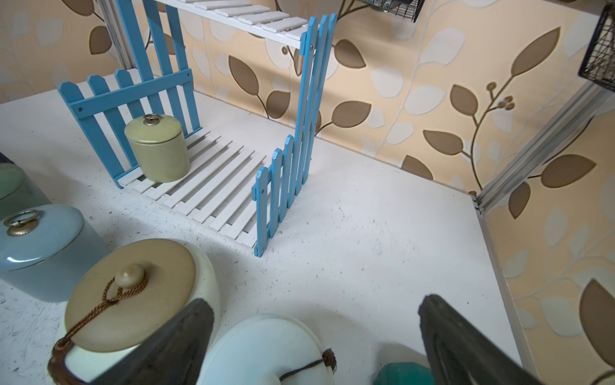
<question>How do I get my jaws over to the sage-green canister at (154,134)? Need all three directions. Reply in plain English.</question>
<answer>The fingertips need to go 25.7 centimeters to the left, 0.6 centimeters up and 28.0 centimeters forward.</answer>
